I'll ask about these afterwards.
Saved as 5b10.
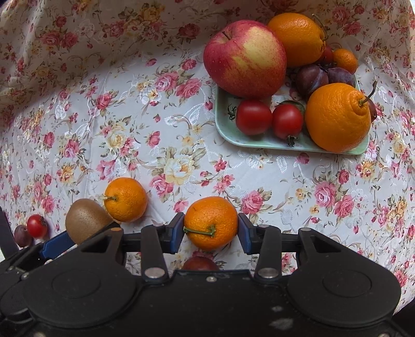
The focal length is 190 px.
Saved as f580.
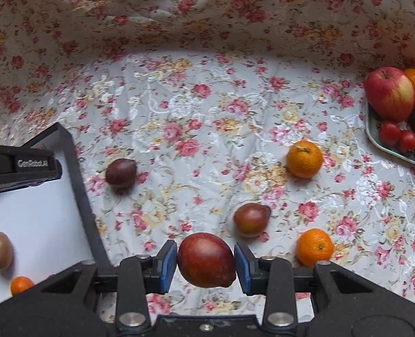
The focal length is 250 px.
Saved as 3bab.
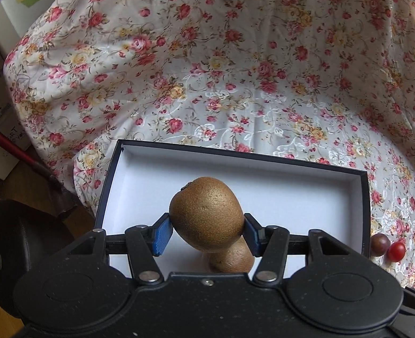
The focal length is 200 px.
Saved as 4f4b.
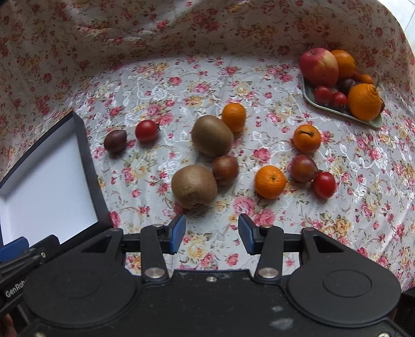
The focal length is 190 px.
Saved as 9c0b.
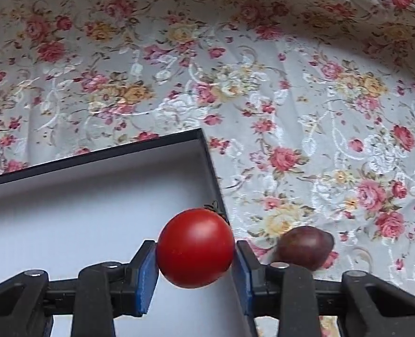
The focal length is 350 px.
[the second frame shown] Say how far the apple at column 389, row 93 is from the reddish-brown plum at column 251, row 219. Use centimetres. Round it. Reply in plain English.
Around 24 cm, point to point.
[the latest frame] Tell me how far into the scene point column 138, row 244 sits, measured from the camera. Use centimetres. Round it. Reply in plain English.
Depth: 25 cm.
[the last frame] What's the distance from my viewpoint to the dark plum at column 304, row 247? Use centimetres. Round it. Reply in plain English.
23 cm from the camera.
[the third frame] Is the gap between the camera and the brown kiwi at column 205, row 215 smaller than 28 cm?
yes
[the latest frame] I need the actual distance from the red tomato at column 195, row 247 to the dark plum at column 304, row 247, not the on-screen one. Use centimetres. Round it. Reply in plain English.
I get 12 cm.
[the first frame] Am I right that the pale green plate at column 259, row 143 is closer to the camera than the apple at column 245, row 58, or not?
no
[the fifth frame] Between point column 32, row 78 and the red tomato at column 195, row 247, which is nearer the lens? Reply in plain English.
The red tomato at column 195, row 247 sits closer.
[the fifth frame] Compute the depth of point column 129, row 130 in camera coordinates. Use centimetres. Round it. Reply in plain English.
29 cm, roughly.
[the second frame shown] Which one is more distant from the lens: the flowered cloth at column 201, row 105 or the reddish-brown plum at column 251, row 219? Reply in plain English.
It's the flowered cloth.
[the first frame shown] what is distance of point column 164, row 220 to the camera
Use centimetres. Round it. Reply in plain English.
18 cm, roughly.
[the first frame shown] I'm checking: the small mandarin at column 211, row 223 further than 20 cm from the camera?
no
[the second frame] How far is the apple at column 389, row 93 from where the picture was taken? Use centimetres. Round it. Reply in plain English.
The apple at column 389, row 93 sits about 25 cm away.
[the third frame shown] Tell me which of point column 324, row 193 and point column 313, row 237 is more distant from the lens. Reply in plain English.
Probably point column 324, row 193.
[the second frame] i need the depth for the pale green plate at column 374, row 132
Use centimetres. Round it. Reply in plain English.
Its depth is about 30 cm.
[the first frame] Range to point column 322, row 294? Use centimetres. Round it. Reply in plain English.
That's 4 cm.
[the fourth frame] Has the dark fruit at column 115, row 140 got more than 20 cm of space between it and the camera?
yes
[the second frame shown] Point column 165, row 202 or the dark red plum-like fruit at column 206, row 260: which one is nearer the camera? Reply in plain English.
The dark red plum-like fruit at column 206, row 260 is in front.
